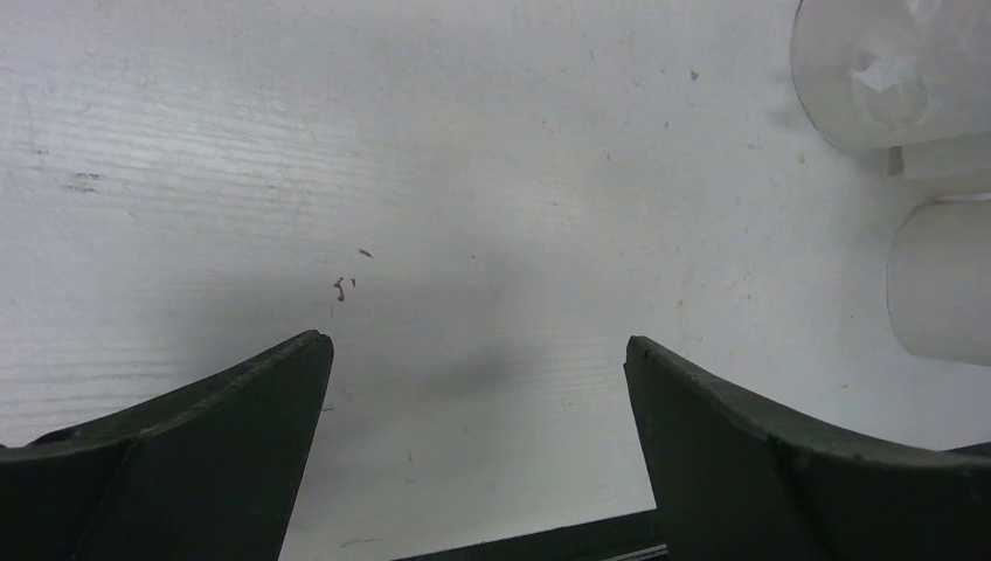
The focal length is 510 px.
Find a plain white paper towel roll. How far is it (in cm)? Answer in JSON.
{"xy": [941, 250], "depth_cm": 31.3}
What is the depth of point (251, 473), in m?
0.10
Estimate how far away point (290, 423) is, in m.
0.12
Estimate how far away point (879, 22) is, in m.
0.24
